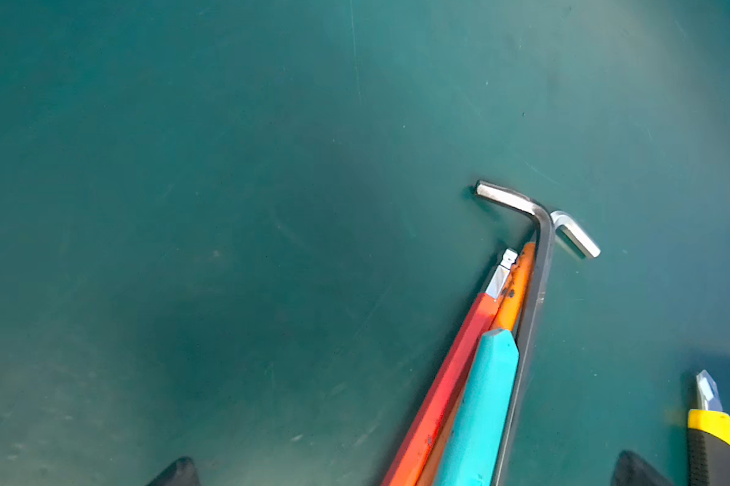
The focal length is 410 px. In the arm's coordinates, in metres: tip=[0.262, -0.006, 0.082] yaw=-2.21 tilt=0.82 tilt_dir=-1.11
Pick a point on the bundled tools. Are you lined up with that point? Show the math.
Bundled tools: at (466, 405)
Spot straight below the gripper: (318, 409)
Offset right in the picture ≈ 0.056 m
Offset up in the picture ≈ 0.000 m
Picture right, in the arm's axes = (cos(yaw), sin(yaw)) = (cos(-2.21), sin(-2.21)) = (-0.597, -0.803)
Picture up, in the arm's axes = (-sin(yaw), cos(yaw)) = (0.803, -0.597)
Move = offset right × picture right + offset up × picture up = 0.056 × (-0.597, -0.803) + 0.000 × (0.803, -0.597) = (-0.033, -0.045) m
Goal = tip + move = (0.262, -0.006) + (-0.033, -0.045) = (0.229, -0.051) m
Distance to move = √((-0.033)² + (-0.045)²) = 0.056 m
Lined up (within 0.02 m)? 0.056 ≥ 0.02, so no
